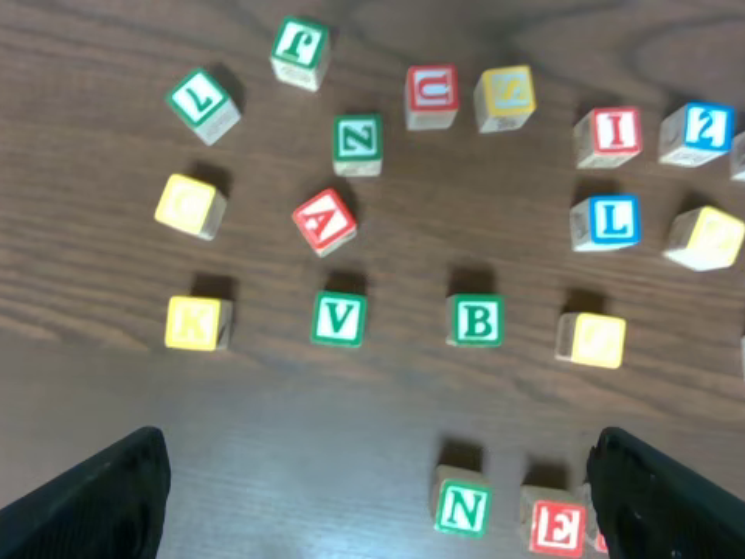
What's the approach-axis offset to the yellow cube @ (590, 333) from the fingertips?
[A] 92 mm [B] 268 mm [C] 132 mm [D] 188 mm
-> [D] 188 mm
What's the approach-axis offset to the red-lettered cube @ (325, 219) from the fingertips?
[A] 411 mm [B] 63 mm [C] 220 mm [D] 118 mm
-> [C] 220 mm
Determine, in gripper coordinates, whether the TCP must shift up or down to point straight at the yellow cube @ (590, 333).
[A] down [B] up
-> [A] down
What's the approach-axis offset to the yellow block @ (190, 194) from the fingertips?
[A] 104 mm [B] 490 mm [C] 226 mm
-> [C] 226 mm
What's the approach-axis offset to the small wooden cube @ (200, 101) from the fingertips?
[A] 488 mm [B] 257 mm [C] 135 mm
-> [B] 257 mm
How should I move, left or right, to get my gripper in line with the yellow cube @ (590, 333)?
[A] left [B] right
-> [B] right
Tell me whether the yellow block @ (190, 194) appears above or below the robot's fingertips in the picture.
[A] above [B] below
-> [A] above
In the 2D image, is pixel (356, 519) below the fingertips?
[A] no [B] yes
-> [B] yes
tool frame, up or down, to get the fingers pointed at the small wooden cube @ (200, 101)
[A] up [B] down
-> [A] up
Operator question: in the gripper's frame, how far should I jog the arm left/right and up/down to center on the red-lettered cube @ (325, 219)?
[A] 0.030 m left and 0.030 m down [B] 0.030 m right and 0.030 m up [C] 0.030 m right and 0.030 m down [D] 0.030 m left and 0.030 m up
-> [A] 0.030 m left and 0.030 m down
